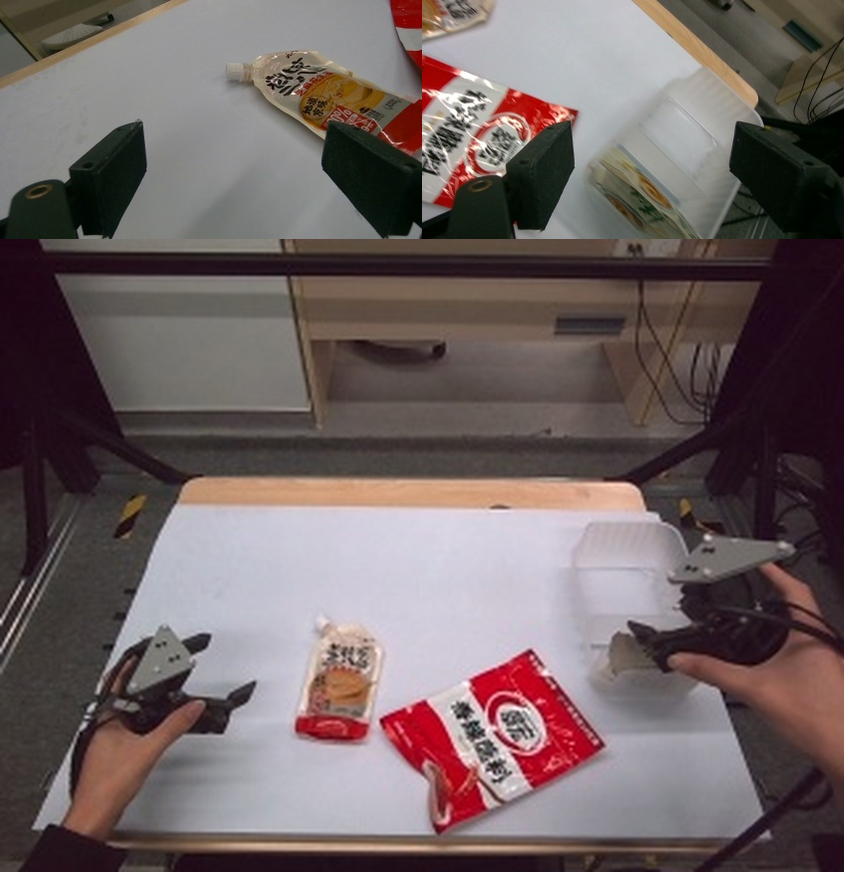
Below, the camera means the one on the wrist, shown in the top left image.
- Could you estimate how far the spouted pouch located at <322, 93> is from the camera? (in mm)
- 184 mm
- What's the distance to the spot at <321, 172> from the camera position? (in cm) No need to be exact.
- 16 cm
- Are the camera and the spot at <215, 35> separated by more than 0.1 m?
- yes
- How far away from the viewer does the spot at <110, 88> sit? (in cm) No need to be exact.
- 26 cm
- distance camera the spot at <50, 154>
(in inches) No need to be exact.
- 8 in
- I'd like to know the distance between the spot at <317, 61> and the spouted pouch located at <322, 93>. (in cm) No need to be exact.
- 6 cm
